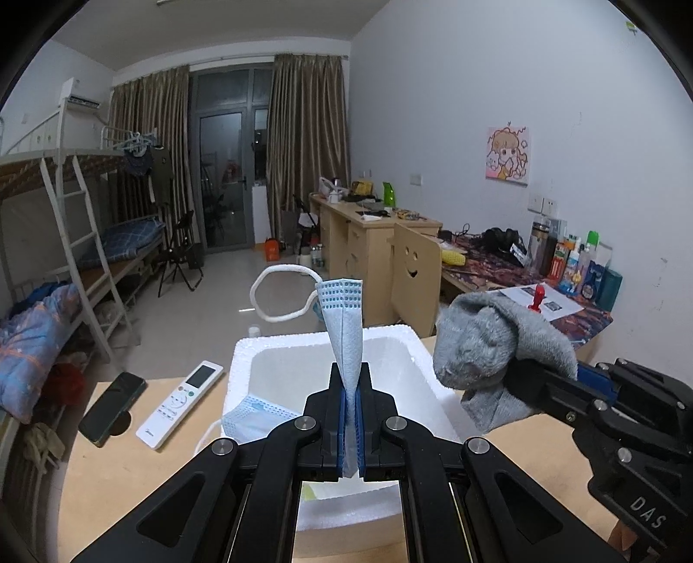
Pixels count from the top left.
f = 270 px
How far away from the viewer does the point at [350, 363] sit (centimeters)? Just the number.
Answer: 10.2
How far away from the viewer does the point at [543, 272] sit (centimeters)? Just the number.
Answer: 88.1
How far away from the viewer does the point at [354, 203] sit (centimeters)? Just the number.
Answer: 237.4
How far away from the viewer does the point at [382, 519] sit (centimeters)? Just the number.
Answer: 10.5
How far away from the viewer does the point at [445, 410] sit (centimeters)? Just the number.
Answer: 17.3
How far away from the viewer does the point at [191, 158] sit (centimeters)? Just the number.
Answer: 263.1
